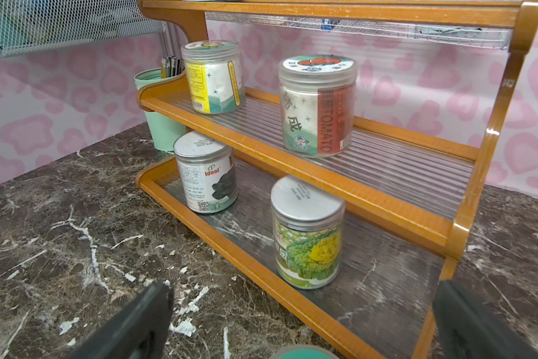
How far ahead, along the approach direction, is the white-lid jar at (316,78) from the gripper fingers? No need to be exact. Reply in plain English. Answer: Only counting the approach direction, the white-lid jar at (316,78) is forward of the fingertip plane by 195 mm.
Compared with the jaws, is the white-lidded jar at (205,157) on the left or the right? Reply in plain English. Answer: From the hand's current position, the white-lidded jar at (205,157) is to the left.
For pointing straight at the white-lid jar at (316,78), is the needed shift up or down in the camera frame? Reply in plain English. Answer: To face the white-lid jar at (316,78) head-on, the arm should shift in its camera frame up.
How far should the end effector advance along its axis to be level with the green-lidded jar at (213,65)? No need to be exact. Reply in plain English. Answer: The axial distance from the jaws to the green-lidded jar at (213,65) is 320 mm.
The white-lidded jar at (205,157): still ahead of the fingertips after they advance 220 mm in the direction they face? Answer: Yep
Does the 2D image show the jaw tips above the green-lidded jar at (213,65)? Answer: Nope.
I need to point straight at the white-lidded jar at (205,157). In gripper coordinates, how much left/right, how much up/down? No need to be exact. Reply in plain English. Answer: In the end effector's frame, pointing the fingers straight at the white-lidded jar at (205,157) calls for a shift of 137 mm left and 105 mm down.
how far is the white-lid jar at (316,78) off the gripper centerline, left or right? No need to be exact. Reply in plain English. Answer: To line the gripper up with the white-lid jar at (316,78), it needs to move 15 mm right.
